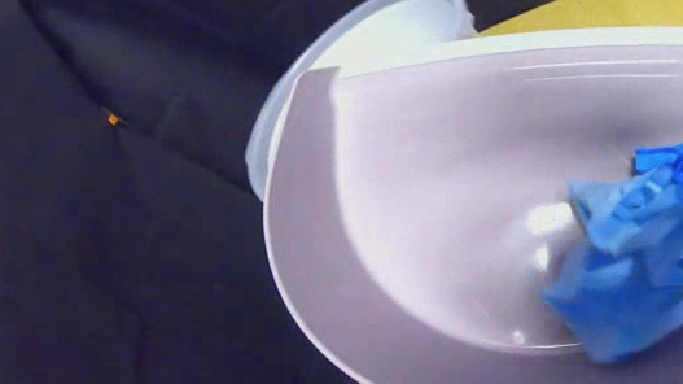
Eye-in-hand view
<question>Which lies at the greater depth: the surface at (608, 44) or the surface at (402, 151)?</question>
<answer>surface at (402, 151)</answer>
<question>Which lies at the greater depth: the surface at (358, 135) or the surface at (471, 305)?</question>
<answer>surface at (358, 135)</answer>
<question>What distance separates the surface at (380, 205) from the camera (mm)? Leave out the unit.</question>
<answer>157</answer>
